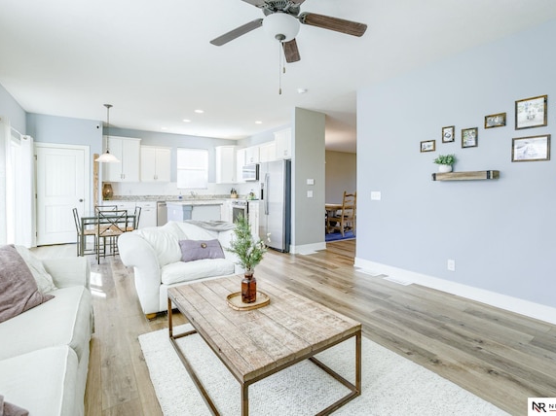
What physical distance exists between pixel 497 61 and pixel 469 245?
6.32ft

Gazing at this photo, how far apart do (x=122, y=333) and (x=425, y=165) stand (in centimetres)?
367

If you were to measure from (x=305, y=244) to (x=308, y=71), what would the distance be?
3084mm

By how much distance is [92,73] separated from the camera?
3.87 metres

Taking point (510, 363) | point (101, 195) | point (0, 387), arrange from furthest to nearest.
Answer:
1. point (101, 195)
2. point (510, 363)
3. point (0, 387)

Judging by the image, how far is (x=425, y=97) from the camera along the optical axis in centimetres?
359

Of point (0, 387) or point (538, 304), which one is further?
point (538, 304)

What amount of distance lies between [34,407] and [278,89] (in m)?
4.30

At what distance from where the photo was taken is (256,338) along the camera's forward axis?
59.3 inches

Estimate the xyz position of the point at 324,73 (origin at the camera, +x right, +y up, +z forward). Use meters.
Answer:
(0.61, 1.76, 3.82)

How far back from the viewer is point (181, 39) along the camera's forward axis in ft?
9.85

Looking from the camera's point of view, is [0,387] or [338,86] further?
[338,86]

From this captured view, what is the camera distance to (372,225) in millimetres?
4305

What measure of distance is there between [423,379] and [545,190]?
2.15 m

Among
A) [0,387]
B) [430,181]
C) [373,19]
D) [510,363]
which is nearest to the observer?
[0,387]

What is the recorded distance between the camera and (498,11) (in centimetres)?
246

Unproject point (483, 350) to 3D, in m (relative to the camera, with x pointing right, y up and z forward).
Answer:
(1.52, -1.06, 2.13)

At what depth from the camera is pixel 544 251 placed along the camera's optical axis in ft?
8.66

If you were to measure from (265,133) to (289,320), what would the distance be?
20.2 ft

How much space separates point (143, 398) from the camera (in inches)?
66.7

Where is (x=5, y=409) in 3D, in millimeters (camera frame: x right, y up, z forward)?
(-773, -573, 858)

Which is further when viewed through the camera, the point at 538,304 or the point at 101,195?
the point at 101,195

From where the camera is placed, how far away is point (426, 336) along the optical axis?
234cm
